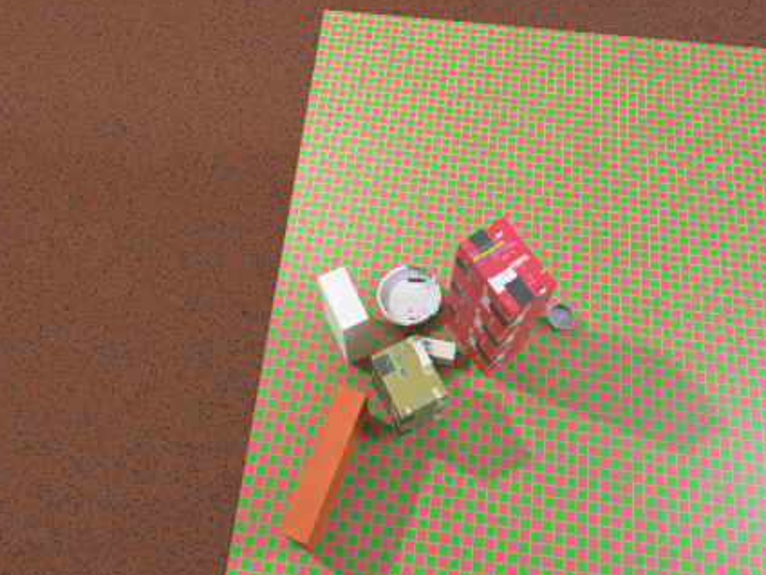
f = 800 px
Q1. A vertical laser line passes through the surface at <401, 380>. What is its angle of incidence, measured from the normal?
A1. approx. 0°

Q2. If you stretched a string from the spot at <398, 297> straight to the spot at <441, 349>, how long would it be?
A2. approx. 9.8 cm

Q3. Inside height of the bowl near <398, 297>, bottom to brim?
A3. approx. 1.6 cm

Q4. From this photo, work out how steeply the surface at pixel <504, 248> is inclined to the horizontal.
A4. approx. 0°

